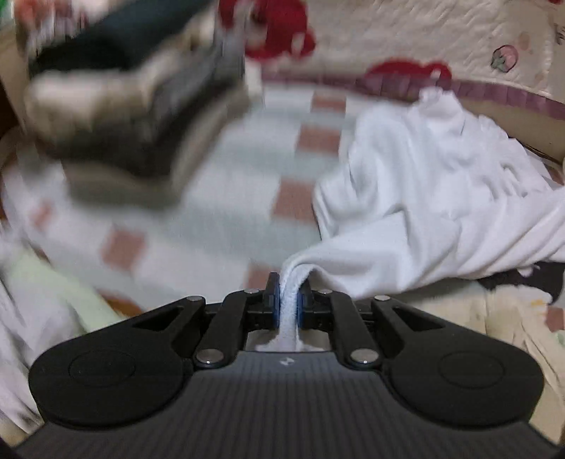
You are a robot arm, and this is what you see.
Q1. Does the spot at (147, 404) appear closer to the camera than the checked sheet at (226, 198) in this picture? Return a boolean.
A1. True

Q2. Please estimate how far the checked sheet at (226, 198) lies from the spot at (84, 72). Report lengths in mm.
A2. Straight line: 262 millimeters.

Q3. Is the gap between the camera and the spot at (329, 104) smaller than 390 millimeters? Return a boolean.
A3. False

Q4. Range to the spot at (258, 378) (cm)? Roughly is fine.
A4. It's roughly 6 centimeters from the lens.

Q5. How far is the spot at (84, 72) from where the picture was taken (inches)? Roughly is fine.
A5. Approximately 8 inches.

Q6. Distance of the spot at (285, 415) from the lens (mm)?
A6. Somewhere near 44 millimeters.

